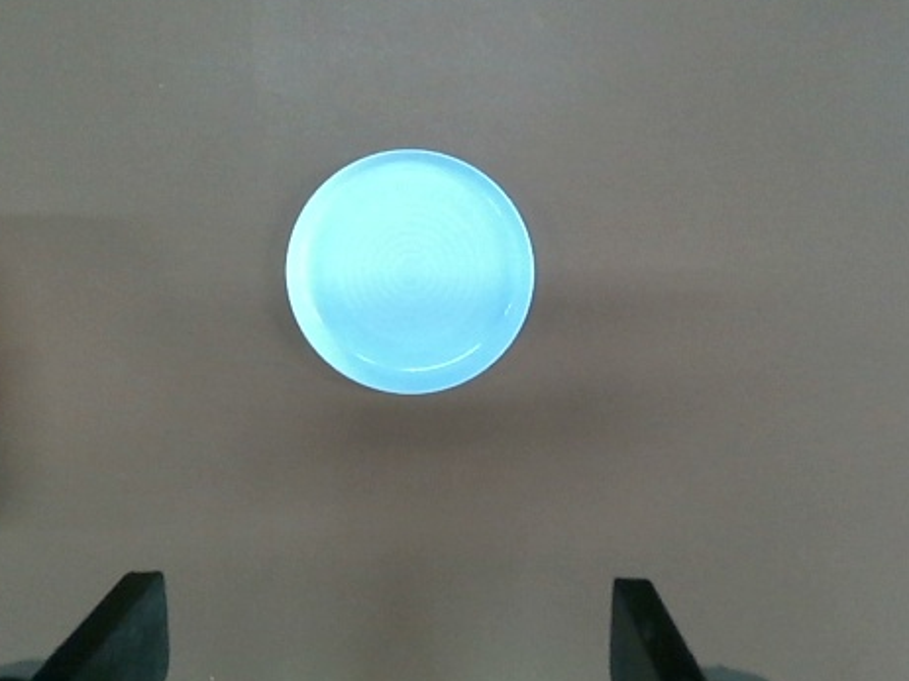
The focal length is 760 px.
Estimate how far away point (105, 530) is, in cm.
62.7
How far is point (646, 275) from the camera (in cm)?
59.1
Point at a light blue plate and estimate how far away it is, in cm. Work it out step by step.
Position in the image: (409, 267)
Edge pixels: (287, 271), (533, 271)
Size in the image = 533 - 287 = 246 px
Real size ≈ 18.3 cm
Depth = focal length * real size / size in the image = 760 * 18.3 / 246 = 56.5 cm
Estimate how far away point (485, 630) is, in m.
0.656
